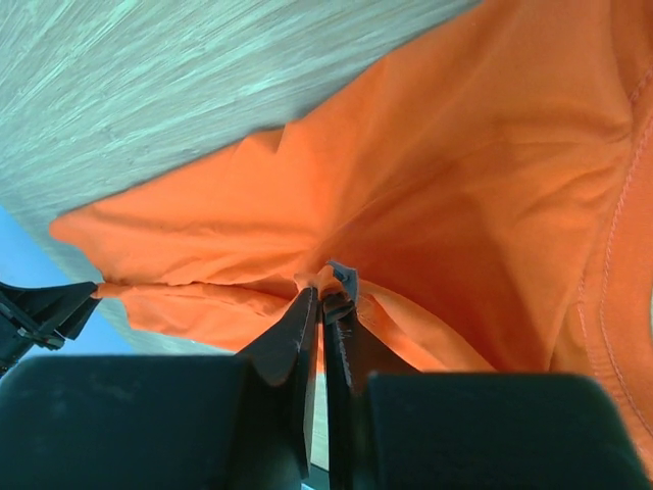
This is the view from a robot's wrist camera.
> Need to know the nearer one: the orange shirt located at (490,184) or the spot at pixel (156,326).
The orange shirt located at (490,184)
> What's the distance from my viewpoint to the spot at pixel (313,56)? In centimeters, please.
Approx. 17.6 centimeters
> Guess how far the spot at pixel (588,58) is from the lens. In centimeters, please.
Approx. 12.4 centimeters
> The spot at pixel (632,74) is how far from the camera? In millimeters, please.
Approx. 121 millimeters
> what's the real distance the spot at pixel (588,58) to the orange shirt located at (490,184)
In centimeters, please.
Approx. 5.6 centimeters
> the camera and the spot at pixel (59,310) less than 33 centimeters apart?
No
